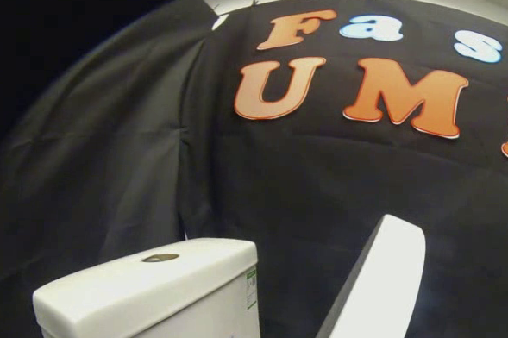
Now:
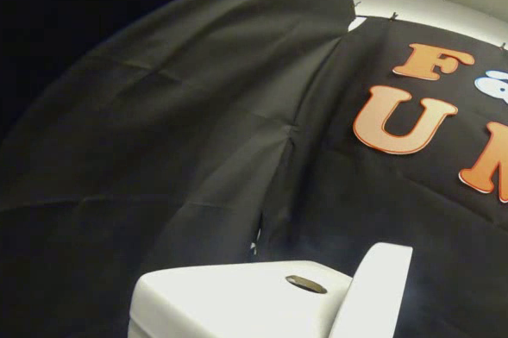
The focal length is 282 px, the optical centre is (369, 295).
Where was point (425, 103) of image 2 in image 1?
[293, 64]
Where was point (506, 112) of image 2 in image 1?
[377, 47]
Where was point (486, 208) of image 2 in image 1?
[382, 134]
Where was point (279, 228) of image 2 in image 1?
[205, 222]
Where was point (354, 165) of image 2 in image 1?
[246, 140]
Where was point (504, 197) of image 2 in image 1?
[397, 119]
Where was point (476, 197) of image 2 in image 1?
[368, 128]
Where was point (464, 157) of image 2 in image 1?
[344, 96]
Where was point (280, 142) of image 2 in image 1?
[174, 147]
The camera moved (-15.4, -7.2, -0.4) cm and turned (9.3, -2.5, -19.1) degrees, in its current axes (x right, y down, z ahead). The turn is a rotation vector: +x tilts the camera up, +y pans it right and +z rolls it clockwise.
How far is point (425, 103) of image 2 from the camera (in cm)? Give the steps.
Match in image 1: (293, 64)
Lens distortion: too large to triangulate
Depth by eye ≈ 86.2 cm
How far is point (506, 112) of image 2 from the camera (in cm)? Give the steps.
Match in image 1: (377, 47)
Lens distortion: too large to triangulate
Depth by eye ≈ 80.4 cm
